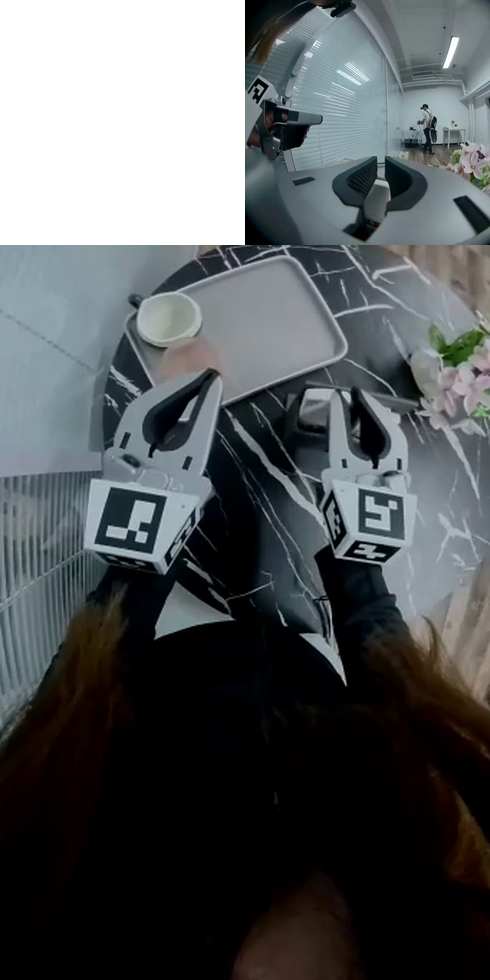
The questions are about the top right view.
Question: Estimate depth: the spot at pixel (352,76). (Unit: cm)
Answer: I'd estimate 54.9 centimetres.

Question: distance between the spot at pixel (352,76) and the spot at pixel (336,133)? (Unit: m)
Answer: About 0.459 metres, straight-line.

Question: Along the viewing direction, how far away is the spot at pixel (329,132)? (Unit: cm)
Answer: That's 40.8 centimetres.

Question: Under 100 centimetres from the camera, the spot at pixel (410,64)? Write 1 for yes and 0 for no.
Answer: 0

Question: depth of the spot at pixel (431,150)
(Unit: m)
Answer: The spot at pixel (431,150) sits about 1.806 metres away.

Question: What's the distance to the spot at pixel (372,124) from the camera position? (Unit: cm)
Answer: The depth is 79.2 centimetres.

